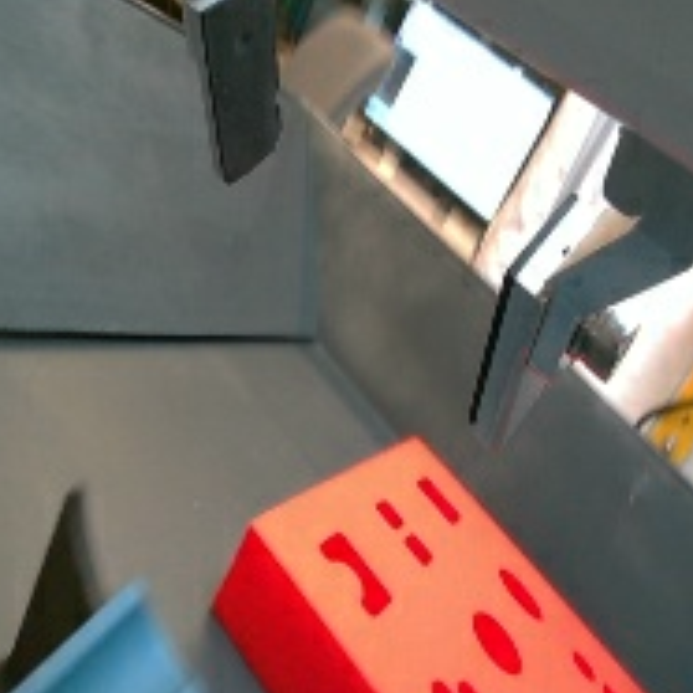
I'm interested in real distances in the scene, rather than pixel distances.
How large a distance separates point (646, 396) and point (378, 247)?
0.29 meters

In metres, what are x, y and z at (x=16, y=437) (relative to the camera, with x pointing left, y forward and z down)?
(0.179, 0.308, 0.037)

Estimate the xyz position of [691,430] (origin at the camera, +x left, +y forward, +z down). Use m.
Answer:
(-0.323, 0.547, 0.059)

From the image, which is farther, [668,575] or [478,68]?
[478,68]

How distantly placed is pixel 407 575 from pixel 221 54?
0.855 feet

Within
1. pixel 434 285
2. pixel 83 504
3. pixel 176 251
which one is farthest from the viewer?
pixel 434 285

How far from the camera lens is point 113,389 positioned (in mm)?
385

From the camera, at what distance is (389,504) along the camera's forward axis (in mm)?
387

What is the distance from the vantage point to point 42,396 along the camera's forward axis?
34.2 cm

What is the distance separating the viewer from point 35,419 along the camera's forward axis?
1.068ft

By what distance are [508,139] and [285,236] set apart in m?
1.86

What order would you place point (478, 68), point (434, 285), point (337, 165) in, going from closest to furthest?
point (434, 285), point (337, 165), point (478, 68)

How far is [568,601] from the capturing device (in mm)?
518

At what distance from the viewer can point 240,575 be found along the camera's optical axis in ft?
0.98

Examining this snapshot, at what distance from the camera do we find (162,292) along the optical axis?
0.46m

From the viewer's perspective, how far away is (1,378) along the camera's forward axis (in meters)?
0.33

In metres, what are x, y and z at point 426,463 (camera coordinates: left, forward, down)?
(-0.064, 0.465, 0.071)

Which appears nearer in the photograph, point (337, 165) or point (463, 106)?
point (337, 165)

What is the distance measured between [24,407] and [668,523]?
50.1 centimetres

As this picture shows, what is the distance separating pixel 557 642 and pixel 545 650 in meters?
0.02

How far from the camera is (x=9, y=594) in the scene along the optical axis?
0.25 meters

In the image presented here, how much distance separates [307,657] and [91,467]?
14.9cm
